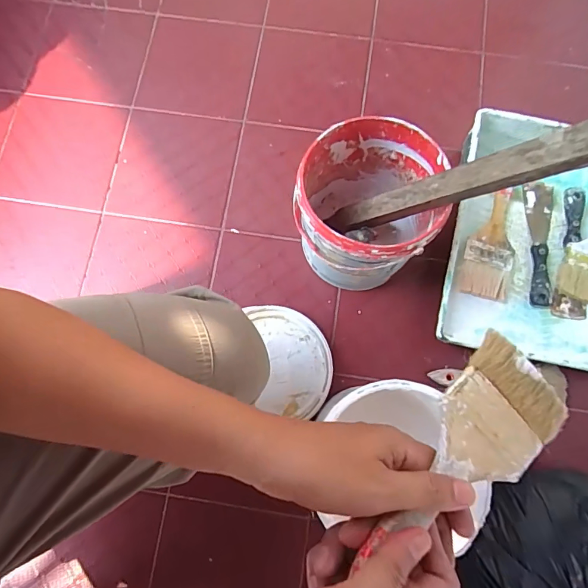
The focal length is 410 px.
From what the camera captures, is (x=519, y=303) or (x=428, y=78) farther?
(x=428, y=78)

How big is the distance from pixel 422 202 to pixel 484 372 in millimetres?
249

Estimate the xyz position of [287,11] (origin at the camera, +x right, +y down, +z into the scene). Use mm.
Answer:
(-12, -529, 771)

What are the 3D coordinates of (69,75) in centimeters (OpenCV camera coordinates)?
(-41.0, -39.9, 75.3)

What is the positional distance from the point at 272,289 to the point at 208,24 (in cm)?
52.5

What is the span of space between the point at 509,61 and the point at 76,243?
33.52 inches

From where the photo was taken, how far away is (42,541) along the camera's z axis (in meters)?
0.342

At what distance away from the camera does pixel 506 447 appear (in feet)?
0.909

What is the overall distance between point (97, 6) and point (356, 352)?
82.5cm

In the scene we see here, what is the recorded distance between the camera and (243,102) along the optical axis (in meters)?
0.726

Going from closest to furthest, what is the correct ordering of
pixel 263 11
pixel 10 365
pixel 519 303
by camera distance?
pixel 10 365 → pixel 519 303 → pixel 263 11

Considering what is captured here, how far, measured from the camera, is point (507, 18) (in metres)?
0.777

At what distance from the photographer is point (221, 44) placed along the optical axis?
29.74 inches

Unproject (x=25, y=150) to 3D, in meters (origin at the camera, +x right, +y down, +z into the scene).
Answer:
(-0.476, -0.254, 0.733)

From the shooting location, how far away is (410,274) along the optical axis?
0.642 meters

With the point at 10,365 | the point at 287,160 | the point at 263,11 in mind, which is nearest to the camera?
the point at 10,365

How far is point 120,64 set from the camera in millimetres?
758

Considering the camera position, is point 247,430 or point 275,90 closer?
point 247,430

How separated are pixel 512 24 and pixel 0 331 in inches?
37.38

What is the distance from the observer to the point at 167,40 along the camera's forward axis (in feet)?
2.523

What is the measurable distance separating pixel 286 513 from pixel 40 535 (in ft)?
1.055

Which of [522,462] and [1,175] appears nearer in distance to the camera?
[522,462]

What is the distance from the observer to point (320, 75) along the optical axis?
29.02 inches
